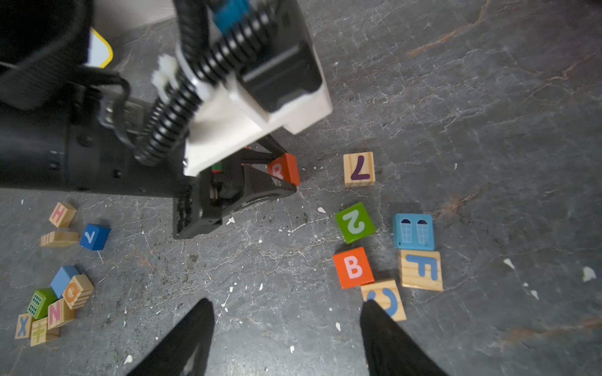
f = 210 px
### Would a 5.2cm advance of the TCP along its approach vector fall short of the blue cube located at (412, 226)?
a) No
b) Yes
b

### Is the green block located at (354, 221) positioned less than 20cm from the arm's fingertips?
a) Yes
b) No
a

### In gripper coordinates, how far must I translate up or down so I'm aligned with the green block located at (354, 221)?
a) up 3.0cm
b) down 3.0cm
b

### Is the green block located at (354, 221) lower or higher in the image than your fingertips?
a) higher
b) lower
a

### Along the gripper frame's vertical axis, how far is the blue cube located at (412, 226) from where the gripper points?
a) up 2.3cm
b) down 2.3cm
b

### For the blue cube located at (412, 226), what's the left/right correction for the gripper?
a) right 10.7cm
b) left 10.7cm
a

